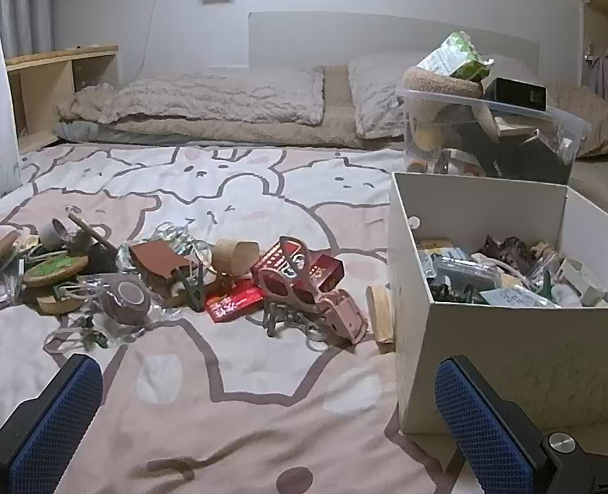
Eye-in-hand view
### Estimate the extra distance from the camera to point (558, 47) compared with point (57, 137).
17.2cm

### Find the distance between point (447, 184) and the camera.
48.3cm

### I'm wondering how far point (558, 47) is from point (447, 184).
138.4cm

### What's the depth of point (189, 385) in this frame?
30.4cm

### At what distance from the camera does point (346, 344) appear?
36.3cm

